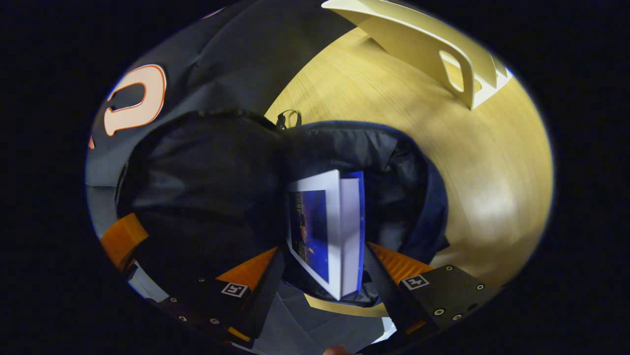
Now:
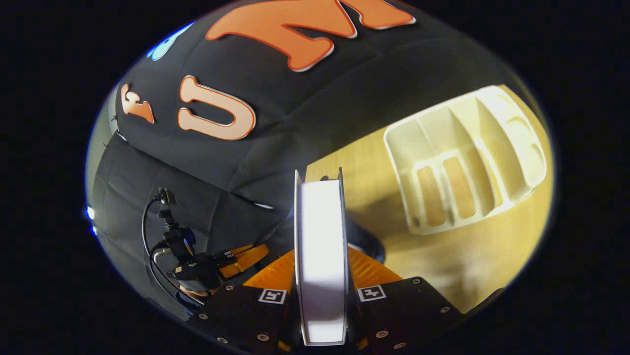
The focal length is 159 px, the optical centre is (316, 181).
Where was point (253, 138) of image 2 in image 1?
[173, 107]
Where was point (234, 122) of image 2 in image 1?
[145, 92]
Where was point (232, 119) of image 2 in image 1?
[144, 91]
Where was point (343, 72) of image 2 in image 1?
out of view
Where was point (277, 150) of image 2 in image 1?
[207, 110]
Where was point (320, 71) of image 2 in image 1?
out of view
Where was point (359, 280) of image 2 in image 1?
on the gripper
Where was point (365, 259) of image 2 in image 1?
on the gripper
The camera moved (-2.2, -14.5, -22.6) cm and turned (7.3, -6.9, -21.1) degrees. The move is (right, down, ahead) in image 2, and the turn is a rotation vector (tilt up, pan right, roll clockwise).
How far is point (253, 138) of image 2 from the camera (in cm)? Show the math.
In image 1: (173, 107)
Lens distortion: too large to triangulate
Estimated depth ≈ 56.0 cm
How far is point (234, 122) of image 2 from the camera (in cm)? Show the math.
In image 1: (145, 92)
Lens distortion: too large to triangulate
Estimated depth ≈ 44.7 cm
